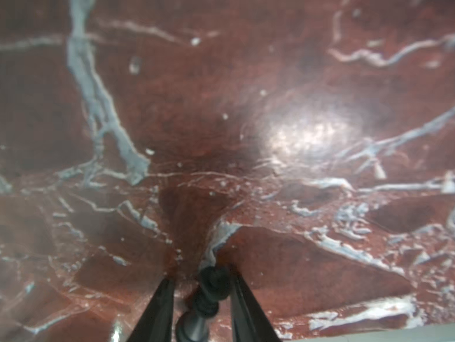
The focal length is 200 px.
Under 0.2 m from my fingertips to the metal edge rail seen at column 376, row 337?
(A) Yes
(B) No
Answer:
(A)
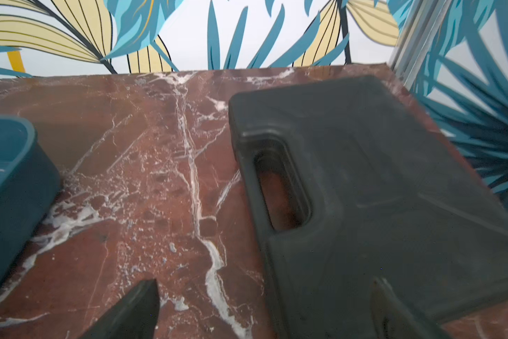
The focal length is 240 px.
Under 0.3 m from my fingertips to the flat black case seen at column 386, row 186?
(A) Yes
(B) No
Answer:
(A)
